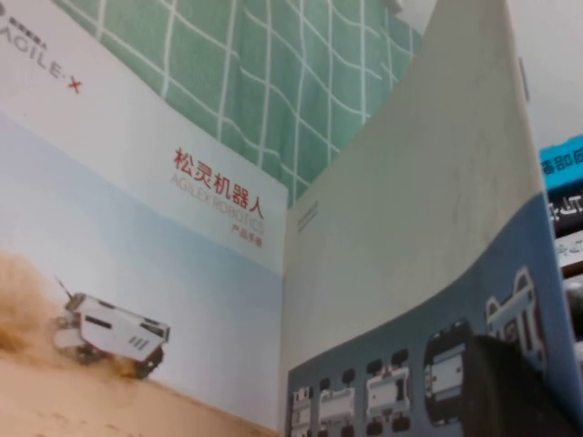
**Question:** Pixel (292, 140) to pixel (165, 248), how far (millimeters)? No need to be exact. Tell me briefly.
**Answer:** Close to 189 millimetres.

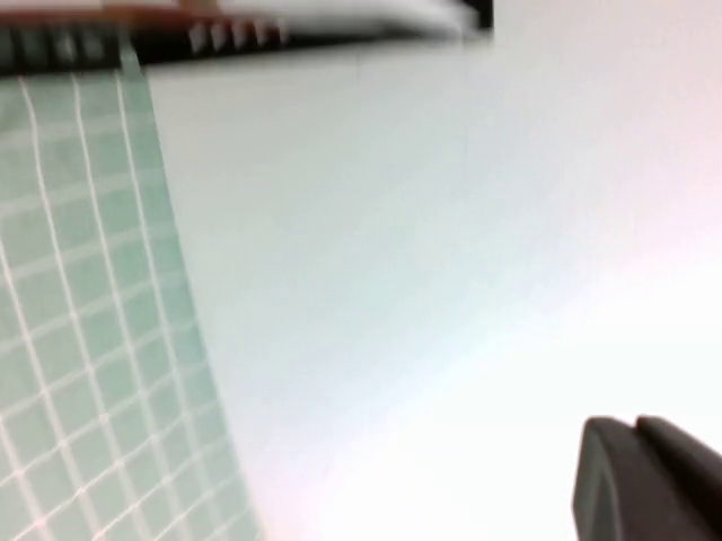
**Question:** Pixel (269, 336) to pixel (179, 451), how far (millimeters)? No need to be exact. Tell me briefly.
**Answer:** Close to 165 millimetres.

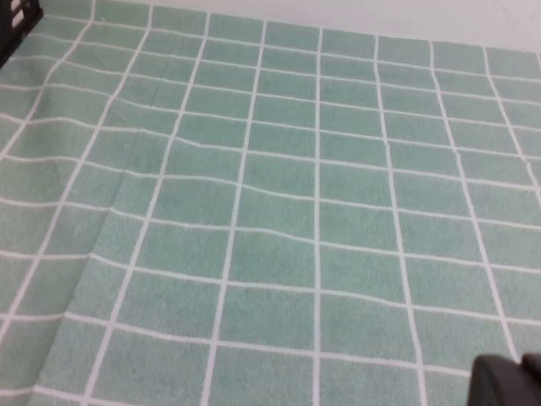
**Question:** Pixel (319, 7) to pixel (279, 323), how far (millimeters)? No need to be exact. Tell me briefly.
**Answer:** Close to 344 millimetres.

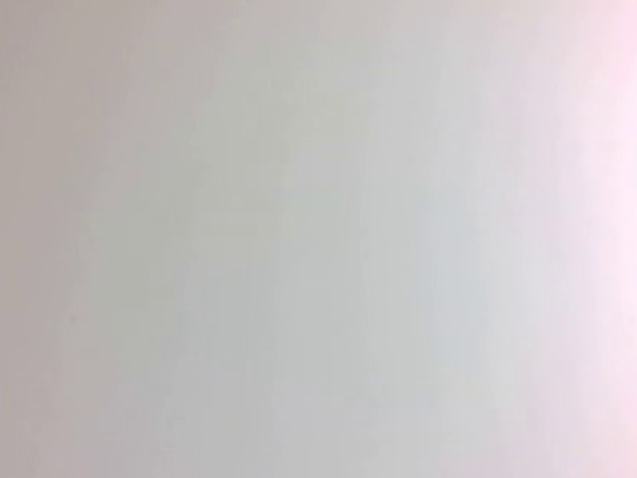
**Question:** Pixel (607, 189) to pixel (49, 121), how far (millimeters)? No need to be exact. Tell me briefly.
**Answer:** Close to 338 millimetres.

